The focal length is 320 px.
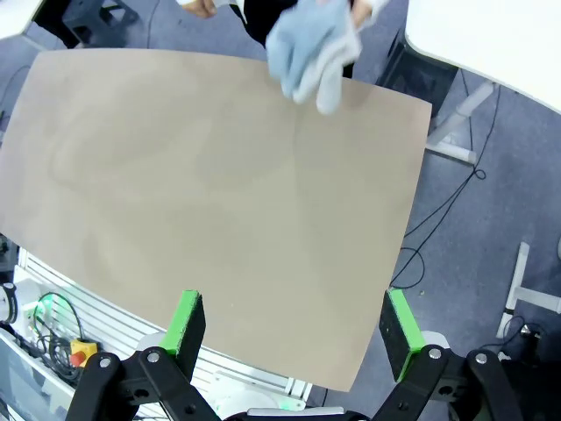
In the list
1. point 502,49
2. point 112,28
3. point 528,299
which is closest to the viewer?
point 502,49

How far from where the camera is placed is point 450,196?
1.40m

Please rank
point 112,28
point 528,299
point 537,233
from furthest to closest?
point 112,28 > point 537,233 > point 528,299

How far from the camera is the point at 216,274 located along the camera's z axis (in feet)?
1.98

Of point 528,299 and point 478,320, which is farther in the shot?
point 478,320

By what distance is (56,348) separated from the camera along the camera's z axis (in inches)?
31.21

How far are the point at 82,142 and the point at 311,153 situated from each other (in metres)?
0.56

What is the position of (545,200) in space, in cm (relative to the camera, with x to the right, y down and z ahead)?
(145.4, -9.6, 131.3)

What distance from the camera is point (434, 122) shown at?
1419mm

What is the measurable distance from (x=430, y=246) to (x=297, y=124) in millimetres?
1102

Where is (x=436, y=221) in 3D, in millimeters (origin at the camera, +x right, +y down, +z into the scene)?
(743, 18, 1408)

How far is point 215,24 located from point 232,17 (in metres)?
0.11

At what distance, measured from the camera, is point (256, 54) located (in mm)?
1574

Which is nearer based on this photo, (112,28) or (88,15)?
(88,15)

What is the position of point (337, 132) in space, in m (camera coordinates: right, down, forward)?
(0.106, -0.165, 0.591)

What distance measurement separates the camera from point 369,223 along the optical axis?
0.57m

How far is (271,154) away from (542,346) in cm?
177.7

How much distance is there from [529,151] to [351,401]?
164.8cm

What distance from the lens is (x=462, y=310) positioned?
135.5cm

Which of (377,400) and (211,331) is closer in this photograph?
(211,331)

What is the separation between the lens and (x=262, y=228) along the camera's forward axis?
59.7 centimetres

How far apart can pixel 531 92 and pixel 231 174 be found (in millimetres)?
726

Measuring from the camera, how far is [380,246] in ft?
1.86
